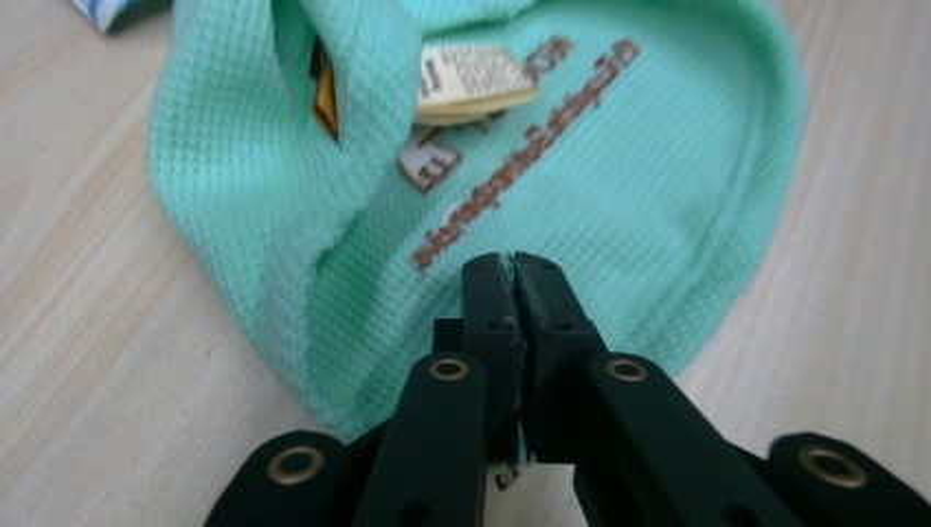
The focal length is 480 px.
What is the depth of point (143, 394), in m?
0.105
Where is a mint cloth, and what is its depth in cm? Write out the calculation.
Pixel: (622, 178)
Edge pixels: (172, 218), (776, 218)
Apparent size = 776 − 172 = 604 px
Physical size ≈ 15.2 cm
Distance from the camera = focal length × physical size / apparent size = 480 × 15.2 / 604 = 12.1 cm
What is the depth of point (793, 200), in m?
0.136
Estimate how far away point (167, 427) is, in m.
0.103
